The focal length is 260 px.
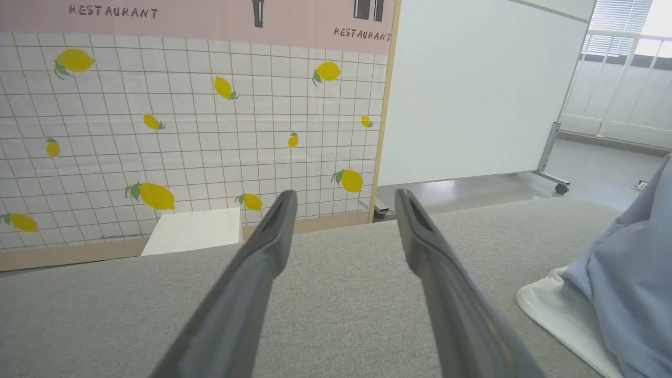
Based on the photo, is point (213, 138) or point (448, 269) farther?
point (213, 138)

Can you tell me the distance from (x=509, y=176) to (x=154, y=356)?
1.818 metres

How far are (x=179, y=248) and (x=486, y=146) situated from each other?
1.369m

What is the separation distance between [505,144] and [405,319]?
4.593 feet

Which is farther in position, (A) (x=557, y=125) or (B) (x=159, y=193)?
(A) (x=557, y=125)

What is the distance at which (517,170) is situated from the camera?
143.2 centimetres

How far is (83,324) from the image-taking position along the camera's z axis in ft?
0.697

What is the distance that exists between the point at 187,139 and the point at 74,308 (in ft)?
1.776

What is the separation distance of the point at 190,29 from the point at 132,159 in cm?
36.9

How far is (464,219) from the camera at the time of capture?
1.388 feet

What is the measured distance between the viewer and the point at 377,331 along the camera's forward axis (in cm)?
21.9

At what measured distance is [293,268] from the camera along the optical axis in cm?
28.9

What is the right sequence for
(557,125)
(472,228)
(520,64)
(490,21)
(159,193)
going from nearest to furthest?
(472,228)
(159,193)
(490,21)
(520,64)
(557,125)

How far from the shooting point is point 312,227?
933 mm

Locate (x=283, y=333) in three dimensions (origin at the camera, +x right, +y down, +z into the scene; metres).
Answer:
(-0.042, 0.131, 0.214)

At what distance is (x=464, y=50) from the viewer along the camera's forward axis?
40.42 inches

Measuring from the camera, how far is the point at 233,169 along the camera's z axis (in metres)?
0.764

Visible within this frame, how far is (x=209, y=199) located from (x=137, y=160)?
209mm

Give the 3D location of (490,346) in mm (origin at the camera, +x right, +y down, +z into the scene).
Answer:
(35, 38, 56)

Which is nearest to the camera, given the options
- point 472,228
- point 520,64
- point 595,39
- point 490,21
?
point 472,228

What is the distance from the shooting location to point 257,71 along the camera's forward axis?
2.227 ft

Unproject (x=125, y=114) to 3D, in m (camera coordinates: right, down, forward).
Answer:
(-0.517, -0.162, 0.623)

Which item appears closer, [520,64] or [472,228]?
[472,228]
